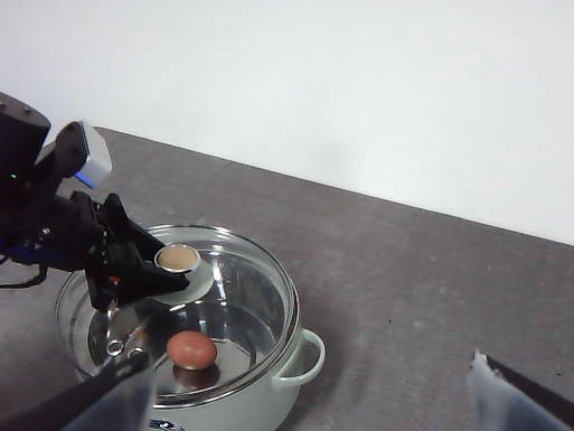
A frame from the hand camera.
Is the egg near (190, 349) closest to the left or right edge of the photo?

left

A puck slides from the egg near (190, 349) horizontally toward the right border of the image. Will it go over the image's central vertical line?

yes

